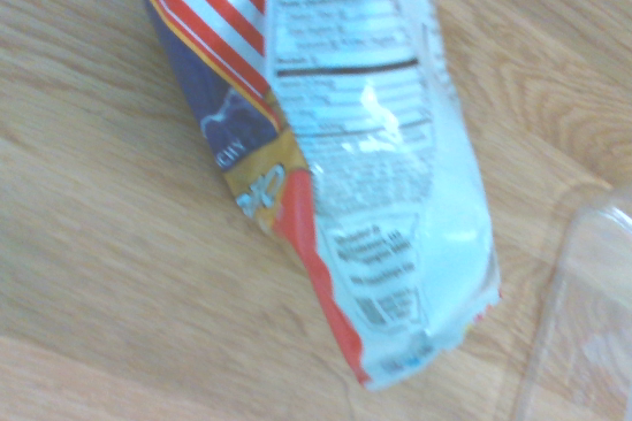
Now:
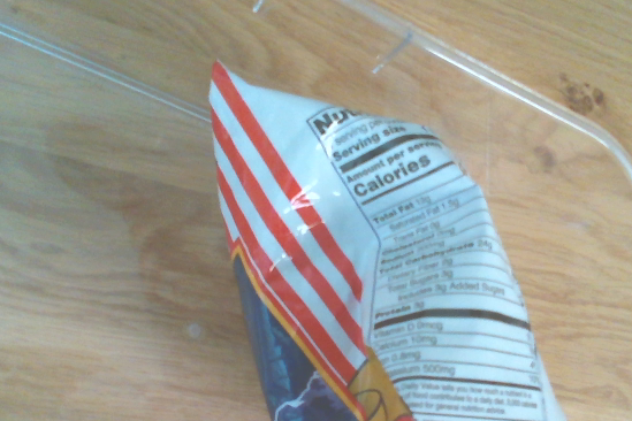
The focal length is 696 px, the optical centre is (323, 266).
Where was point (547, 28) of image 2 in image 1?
out of view
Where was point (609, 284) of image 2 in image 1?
out of view
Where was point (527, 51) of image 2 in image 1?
out of view
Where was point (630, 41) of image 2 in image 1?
out of view
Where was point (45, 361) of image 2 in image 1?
out of view
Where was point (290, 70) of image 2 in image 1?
out of view
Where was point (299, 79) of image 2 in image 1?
out of view
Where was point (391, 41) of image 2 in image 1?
out of view
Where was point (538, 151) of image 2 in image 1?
out of view
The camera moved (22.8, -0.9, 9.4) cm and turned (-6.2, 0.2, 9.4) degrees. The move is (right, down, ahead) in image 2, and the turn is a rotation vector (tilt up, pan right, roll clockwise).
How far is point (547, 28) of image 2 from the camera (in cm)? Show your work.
In image 1: out of view, so can't triangulate
Estimated depth ≈ 33.7 cm
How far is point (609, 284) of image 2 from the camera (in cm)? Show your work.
In image 1: out of view, so can't triangulate
Estimated depth ≈ 34.1 cm
